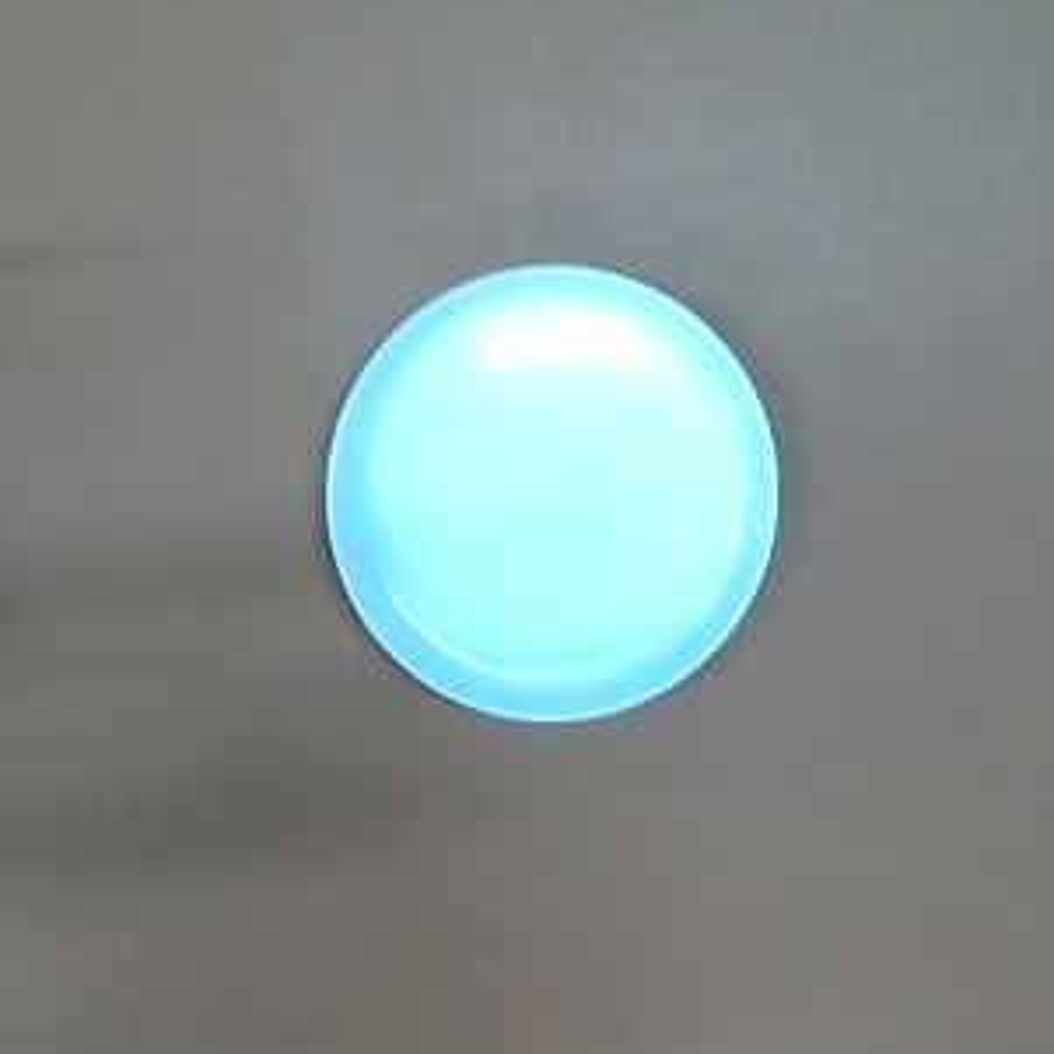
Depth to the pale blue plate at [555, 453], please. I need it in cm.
56.8 cm
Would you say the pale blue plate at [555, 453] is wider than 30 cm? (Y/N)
N
